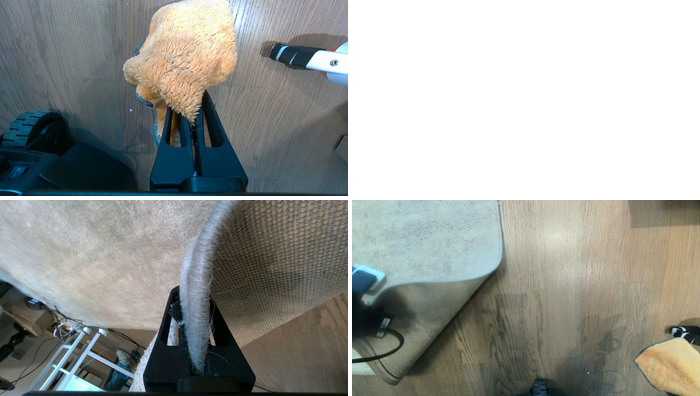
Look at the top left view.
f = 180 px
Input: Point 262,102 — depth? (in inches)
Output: Around 17.2 inches
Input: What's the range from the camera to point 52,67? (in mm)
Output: Around 411 millimeters
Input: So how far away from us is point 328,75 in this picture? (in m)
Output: Around 0.305 meters
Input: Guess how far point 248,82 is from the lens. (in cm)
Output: Around 41.6 centimeters
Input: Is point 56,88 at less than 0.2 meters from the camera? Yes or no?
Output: No
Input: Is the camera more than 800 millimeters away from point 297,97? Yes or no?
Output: No
